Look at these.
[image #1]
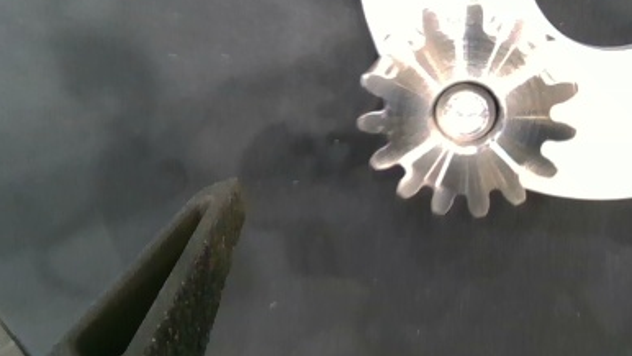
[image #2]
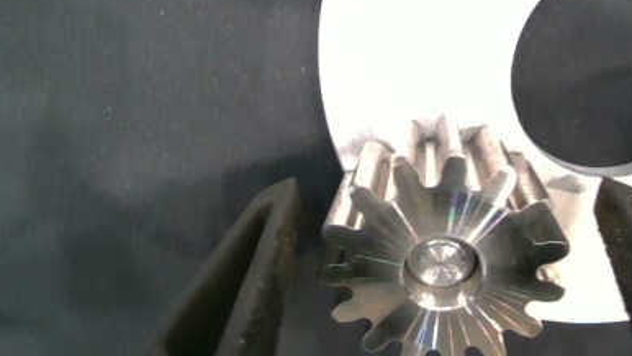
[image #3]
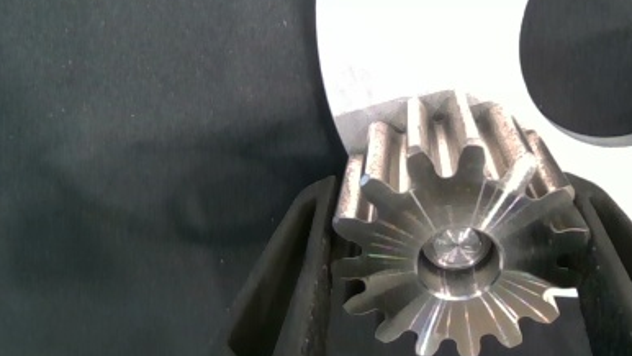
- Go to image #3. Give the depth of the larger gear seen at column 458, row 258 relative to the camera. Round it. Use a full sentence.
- In camera coordinates, the larger gear seen at column 458, row 258 has a depth of 11 centimetres.
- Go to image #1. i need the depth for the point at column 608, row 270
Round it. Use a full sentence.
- Relative to the camera, the point at column 608, row 270 sits at a depth of 16 centimetres.
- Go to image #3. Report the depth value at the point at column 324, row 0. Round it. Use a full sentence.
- In camera coordinates, the point at column 324, row 0 has a depth of 11 centimetres.
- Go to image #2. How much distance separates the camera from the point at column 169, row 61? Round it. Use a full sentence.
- The depth at the point at column 169, row 61 is 14 centimetres.
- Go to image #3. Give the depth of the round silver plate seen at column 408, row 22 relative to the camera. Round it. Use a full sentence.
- The range from the camera to the round silver plate seen at column 408, row 22 is 11 centimetres.
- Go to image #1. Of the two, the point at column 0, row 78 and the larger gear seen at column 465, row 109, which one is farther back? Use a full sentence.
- Between the point at column 0, row 78 and the larger gear seen at column 465, row 109, the greater distance from the camera belongs to the point at column 0, row 78.
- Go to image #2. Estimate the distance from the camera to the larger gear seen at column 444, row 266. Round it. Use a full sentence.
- The depth of the larger gear seen at column 444, row 266 is 11 centimetres.
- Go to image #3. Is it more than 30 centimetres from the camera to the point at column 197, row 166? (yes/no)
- no
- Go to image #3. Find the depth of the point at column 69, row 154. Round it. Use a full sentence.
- The z-distance from the camera to the point at column 69, row 154 is 14 centimetres.
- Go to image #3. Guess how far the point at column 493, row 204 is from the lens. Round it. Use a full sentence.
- Measured from the camera, the point at column 493, row 204 is 9 centimetres away.
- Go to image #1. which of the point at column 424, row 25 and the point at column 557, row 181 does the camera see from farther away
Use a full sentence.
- Between the point at column 424, row 25 and the point at column 557, row 181, the more distant from the lens is the point at column 557, row 181.
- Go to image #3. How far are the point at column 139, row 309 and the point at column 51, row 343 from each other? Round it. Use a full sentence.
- The direct distance between the point at column 139, row 309 and the point at column 51, row 343 works out to 3 centimetres.
